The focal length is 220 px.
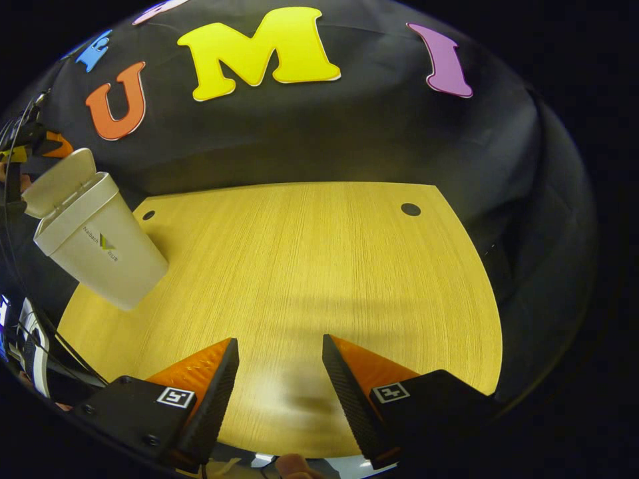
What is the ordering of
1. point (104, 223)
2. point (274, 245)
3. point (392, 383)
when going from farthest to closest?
point (274, 245)
point (104, 223)
point (392, 383)

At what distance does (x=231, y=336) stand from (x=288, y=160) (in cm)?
51.0

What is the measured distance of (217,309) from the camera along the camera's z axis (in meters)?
0.335

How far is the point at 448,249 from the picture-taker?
422 mm

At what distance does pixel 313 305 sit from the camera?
344mm

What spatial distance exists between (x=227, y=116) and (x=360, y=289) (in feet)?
1.787

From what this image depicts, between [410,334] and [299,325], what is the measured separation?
0.185 meters

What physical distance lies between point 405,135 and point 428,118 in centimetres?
9.6

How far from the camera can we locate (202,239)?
0.470 m

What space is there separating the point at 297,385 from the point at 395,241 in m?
0.362

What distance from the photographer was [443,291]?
34.8 cm

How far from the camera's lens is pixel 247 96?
0.385 meters

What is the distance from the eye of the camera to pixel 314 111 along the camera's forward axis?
0.431 meters

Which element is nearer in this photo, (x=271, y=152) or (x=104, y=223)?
(x=104, y=223)

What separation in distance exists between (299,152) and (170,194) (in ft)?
1.670

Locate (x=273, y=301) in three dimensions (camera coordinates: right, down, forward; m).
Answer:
(-0.076, 0.121, 0.350)

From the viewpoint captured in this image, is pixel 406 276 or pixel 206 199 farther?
pixel 206 199

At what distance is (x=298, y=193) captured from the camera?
594 millimetres

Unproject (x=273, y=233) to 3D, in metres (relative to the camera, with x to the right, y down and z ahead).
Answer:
(-0.103, -0.017, 0.478)

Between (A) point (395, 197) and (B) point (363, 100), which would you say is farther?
(A) point (395, 197)

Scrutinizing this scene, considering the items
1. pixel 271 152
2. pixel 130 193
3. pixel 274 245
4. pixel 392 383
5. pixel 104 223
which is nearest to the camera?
pixel 392 383

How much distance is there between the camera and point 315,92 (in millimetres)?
388

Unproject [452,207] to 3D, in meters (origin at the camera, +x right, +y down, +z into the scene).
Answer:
(0.493, -0.131, 0.668)
